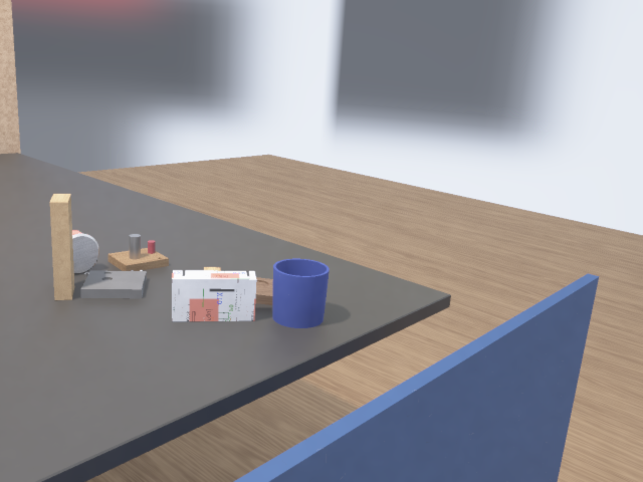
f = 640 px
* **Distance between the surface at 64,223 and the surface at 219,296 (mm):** 301mm
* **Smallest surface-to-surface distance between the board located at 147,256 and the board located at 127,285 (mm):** 37mm
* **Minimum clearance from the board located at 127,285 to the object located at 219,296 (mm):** 89mm
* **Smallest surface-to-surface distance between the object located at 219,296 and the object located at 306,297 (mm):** 31mm
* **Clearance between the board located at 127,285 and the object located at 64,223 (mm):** 15mm
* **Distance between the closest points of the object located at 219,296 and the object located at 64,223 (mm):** 189mm
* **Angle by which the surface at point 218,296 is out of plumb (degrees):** 0°
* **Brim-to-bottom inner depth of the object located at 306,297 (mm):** 92mm
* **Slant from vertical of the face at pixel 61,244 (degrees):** 0°
